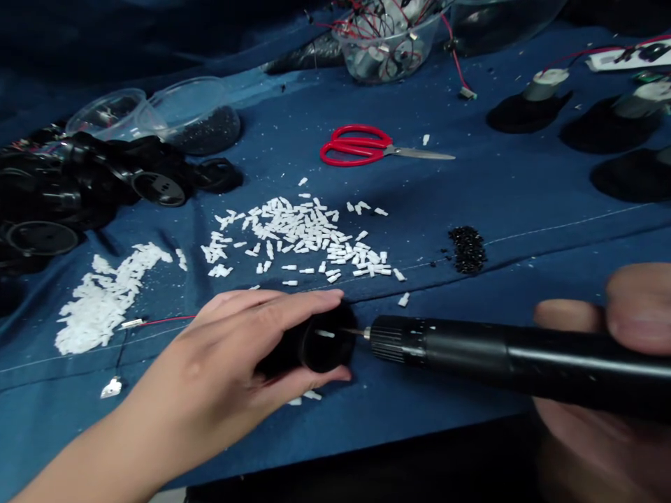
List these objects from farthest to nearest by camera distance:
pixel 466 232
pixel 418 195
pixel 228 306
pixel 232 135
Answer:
pixel 232 135 → pixel 418 195 → pixel 466 232 → pixel 228 306

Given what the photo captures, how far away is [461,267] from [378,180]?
14.1 cm

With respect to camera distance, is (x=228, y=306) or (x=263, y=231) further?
(x=263, y=231)

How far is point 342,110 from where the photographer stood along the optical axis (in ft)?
0.987

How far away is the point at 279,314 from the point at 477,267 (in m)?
0.159

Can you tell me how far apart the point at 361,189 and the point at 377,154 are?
0.064 metres

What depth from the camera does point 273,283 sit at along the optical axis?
0.206 metres

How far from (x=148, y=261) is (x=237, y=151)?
225mm

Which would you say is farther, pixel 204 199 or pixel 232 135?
pixel 232 135

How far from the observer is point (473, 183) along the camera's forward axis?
0.221 meters

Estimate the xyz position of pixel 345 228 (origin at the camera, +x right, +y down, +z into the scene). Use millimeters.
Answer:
(9, -31, 220)

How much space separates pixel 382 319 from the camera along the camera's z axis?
135mm

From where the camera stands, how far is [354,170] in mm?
249

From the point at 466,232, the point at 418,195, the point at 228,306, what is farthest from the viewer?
the point at 418,195

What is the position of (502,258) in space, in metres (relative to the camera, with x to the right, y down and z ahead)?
(0.131, 0.008, 0.183)

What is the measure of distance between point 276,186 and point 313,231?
97 mm

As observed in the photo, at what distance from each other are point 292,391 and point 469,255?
18.3 cm

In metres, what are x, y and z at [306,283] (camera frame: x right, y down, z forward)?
(-0.028, 0.040, 0.203)

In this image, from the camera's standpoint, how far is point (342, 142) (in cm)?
26.3

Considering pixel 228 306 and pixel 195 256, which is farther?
pixel 195 256

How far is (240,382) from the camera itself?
0.107 m

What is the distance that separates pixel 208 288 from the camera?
21.5 cm

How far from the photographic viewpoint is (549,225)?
195 mm
